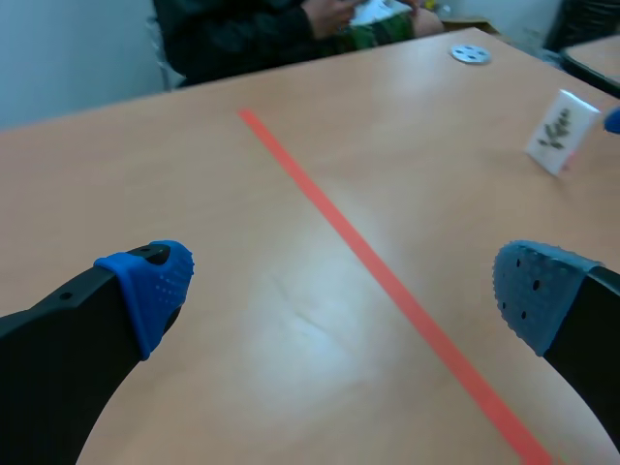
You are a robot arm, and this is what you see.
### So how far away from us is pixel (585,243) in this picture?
I'd estimate 402 mm.

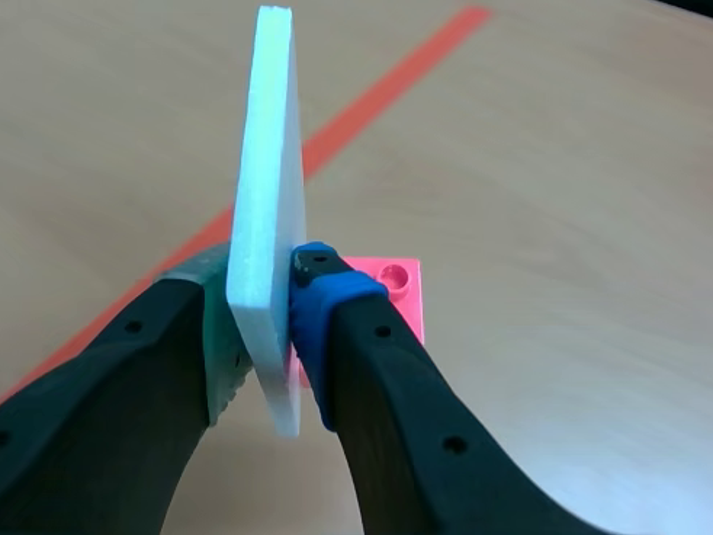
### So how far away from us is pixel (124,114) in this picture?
I'd estimate 347 mm.

